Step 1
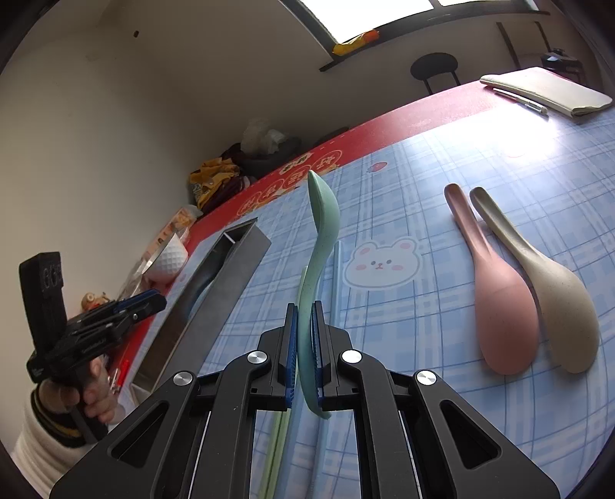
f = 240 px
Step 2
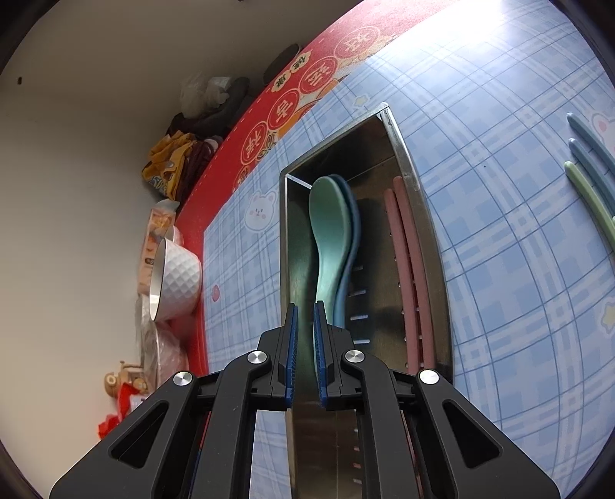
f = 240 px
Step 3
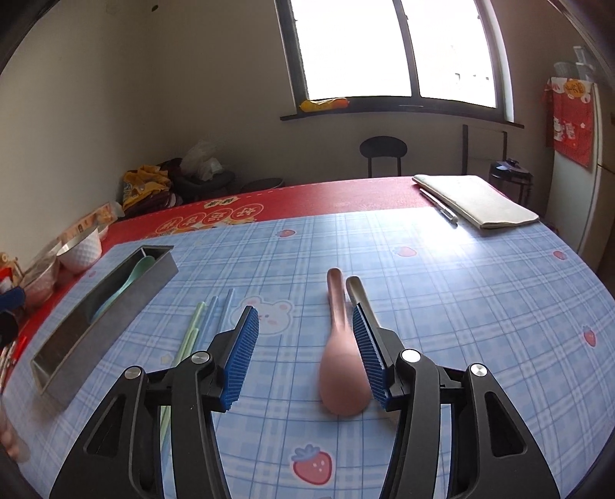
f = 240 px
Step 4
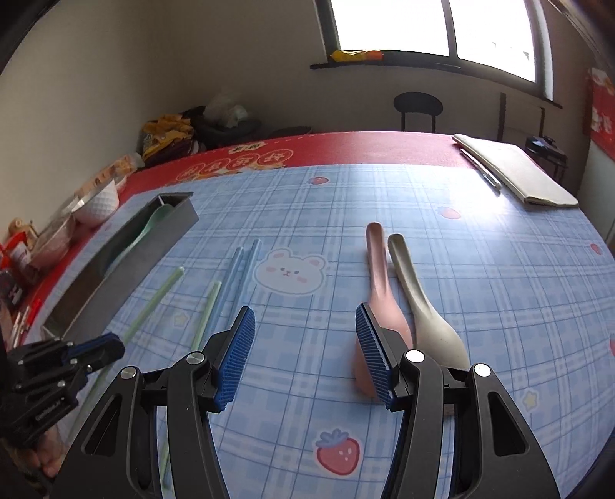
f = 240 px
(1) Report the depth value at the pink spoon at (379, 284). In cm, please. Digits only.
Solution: 17.1
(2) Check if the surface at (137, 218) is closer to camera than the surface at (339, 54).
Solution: Yes
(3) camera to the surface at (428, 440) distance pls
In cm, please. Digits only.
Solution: 4.0
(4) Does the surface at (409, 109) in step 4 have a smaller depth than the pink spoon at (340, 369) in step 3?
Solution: No
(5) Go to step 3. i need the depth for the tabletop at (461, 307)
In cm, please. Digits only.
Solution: 18.6
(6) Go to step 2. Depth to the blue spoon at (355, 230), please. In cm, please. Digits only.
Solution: 14.0
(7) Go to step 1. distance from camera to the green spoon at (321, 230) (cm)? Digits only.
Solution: 12.7
